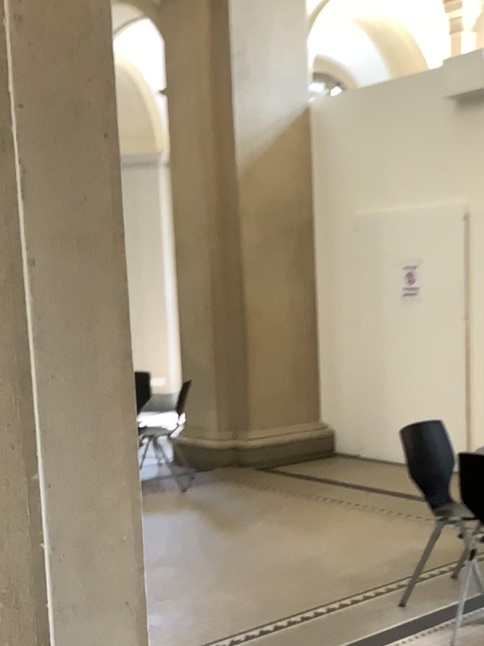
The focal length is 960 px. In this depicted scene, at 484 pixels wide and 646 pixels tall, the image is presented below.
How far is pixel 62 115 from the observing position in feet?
6.08

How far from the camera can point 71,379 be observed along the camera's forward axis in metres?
1.87

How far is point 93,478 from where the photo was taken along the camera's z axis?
188 centimetres

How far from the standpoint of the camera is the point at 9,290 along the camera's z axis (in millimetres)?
1676

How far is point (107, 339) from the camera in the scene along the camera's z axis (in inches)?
73.6

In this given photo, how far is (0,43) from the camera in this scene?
5.44ft

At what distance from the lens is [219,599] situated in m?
4.43

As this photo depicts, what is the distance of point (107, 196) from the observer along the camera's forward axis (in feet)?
6.12

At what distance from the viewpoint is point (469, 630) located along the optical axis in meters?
3.86
